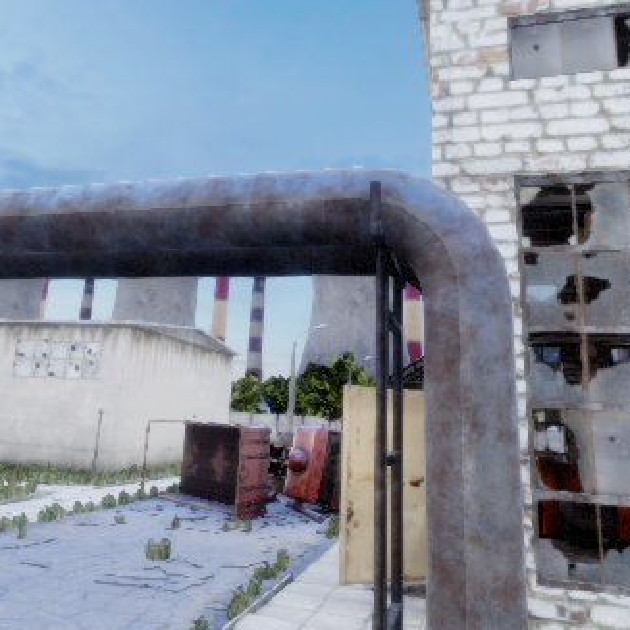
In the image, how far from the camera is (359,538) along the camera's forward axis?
13213 millimetres

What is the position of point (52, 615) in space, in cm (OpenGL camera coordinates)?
(-460, -516, -1111)

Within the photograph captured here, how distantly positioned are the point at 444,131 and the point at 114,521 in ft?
55.5

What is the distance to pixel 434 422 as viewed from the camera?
4071 mm

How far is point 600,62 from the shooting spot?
13.3 meters

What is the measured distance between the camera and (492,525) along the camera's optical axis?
384cm

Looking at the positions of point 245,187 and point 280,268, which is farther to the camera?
point 280,268

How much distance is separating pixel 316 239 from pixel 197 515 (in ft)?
65.3

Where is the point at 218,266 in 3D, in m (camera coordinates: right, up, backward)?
(-0.92, 0.48, -5.75)

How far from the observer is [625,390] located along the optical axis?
25.7 metres

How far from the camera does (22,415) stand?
3392 cm

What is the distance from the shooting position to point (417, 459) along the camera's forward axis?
554 inches

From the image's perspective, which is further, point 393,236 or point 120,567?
point 120,567

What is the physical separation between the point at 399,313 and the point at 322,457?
19982 mm

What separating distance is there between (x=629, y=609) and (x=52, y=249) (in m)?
7.27

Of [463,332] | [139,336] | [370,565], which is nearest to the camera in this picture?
[463,332]

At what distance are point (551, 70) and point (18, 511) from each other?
68.1 feet

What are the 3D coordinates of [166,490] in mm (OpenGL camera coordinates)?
(-6503, -7421, -27302)

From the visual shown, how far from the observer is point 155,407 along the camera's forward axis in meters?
36.7

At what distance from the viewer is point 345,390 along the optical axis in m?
13.5

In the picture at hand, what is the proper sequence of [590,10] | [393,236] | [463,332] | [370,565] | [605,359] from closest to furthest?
[463,332] < [393,236] < [590,10] < [370,565] < [605,359]

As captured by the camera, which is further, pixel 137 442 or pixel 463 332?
pixel 137 442

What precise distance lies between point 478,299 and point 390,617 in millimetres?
2362
